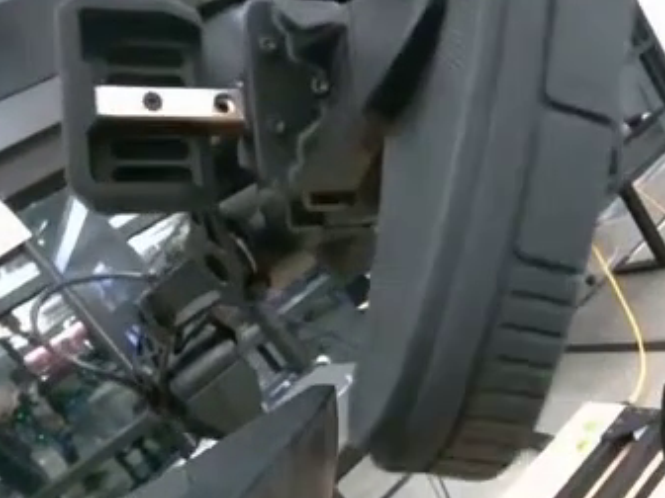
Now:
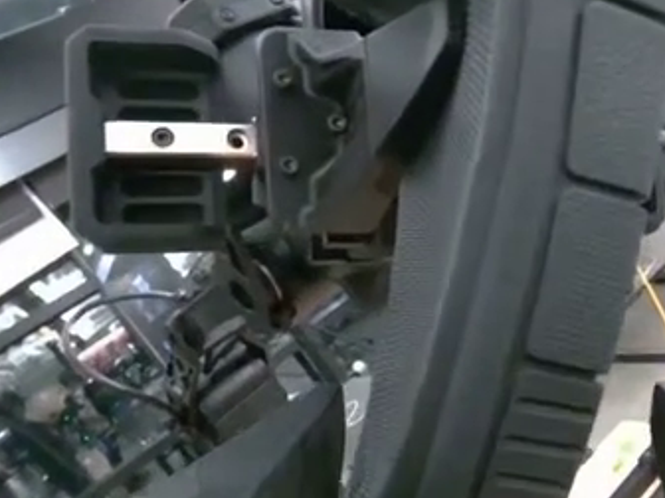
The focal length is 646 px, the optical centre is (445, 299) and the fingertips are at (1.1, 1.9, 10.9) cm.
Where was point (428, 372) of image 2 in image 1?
[431, 280]
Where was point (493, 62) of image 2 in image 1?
[483, 8]
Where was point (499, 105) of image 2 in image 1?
[489, 46]
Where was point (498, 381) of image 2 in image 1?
[493, 282]
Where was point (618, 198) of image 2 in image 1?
[591, 123]
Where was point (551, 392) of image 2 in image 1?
[538, 285]
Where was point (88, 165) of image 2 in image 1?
[82, 127]
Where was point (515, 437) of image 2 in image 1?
[509, 325]
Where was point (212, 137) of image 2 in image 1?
[200, 101]
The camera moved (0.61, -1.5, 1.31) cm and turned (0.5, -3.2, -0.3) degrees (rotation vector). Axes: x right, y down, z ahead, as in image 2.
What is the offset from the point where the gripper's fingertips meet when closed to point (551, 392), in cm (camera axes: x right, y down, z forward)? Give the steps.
In image 1: (538, 285)
Lens distortion: small
With the camera's turn undone = (538, 285) rotated by (-0.5, 3.2, 0.3) degrees = (575, 291)
Disparity in y = 291 - 392 = -101 px
Pixels from centre = 291 - 299 = -8 px
Depth = (focal length * move down - pixels from centre * move ahead) / disparity = (646 * (-1.5) - (-8) * 1.31) / (-101) = (-969 - (-10.48)) / (-101) = -958.52 / (-101) = 9.5 cm
Right of the camera = (x - centre x) * depth / focal length = (551 - 445) * 9.5 / 646 = 1.6 cm
Down from the camera = (y - centre y) * depth / focal length = (392 - 299) * 9.5 / 646 = 1.4 cm
From the fingertips = (right, down, depth) - fingertips = (1.6, 1.4, 9.5) - (1.1, 1.9, 10.9) = (0.5, -0.5, -1.4) cm
Between the fingers? yes
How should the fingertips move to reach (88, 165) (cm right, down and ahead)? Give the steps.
In image 1: (82, 127)
Lens distortion: small
With the camera's turn undone = (82, 127) rotated by (-0.5, 3.2, 0.3) degrees = (130, 136)
Disparity in x = 130 - 88 = 42 px
Pixels from centre = 130 - 445 = -315 px
Depth = (focal length * move right - pixels from centre * move ahead) / disparity = (646 * 0.61 - (-315) * 1.31) / 42 = (394.06 - (-412.65)) / 42 = 806.71 / 42 = 19.2 cm
Right of the camera = (x - centre x) * depth / focal length = (88 - 445) * 19.2 / 646 = -10.6 cm
Down from the camera = (y - centre y) * depth / focal length = (165 - 299) * 19.2 / 646 = -4.0 cm
From the fingertips = (right, down, depth) - fingertips = (-10.6, -4.0, 19.2) - (1.1, 1.9, 10.9) = (-11.7, -5.9, 8.3) cm
Between the fingers? no
